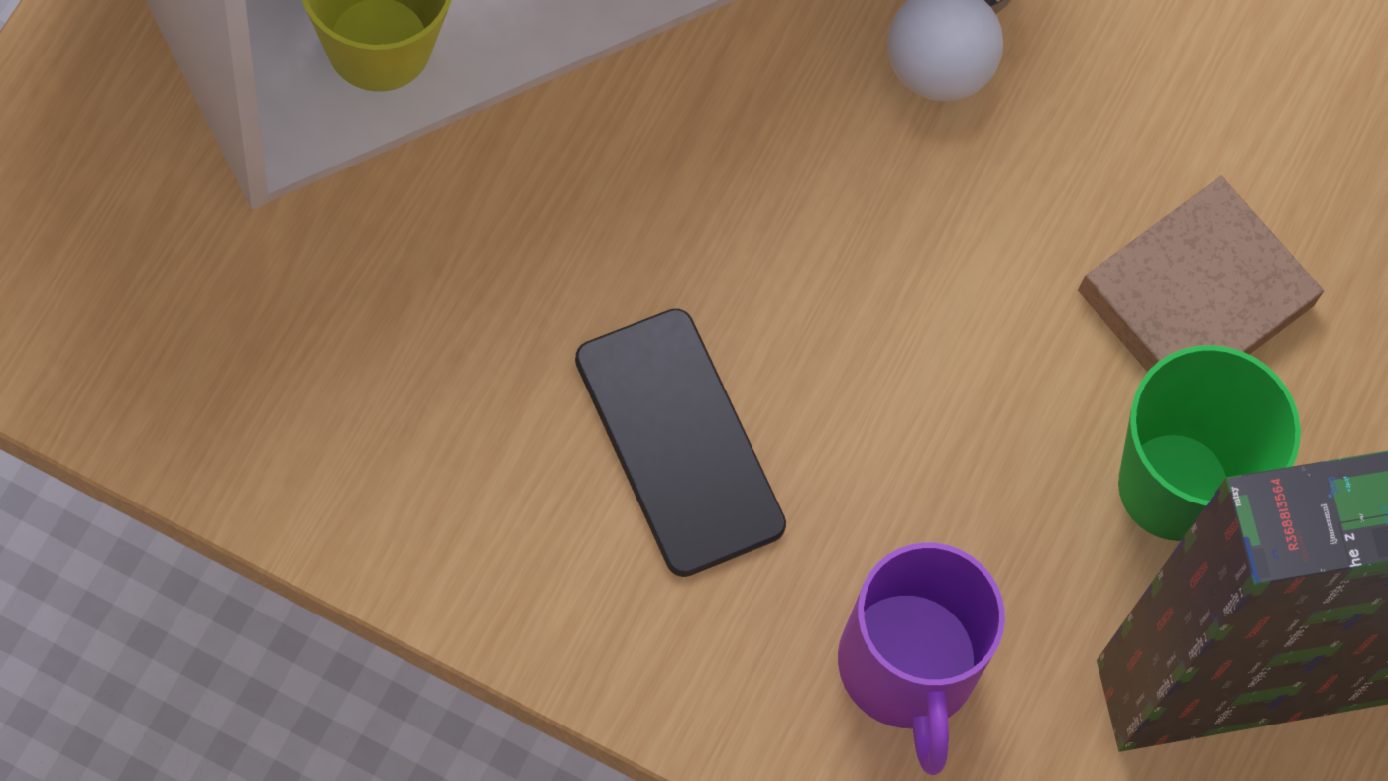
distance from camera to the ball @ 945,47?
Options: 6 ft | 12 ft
6 ft
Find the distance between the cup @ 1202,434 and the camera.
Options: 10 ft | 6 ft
6 ft
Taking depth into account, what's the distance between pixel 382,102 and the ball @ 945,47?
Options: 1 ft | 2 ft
1 ft
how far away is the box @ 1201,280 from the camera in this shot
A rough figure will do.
6 ft.
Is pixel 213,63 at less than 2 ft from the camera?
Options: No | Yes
No
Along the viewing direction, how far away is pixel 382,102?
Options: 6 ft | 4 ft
6 ft
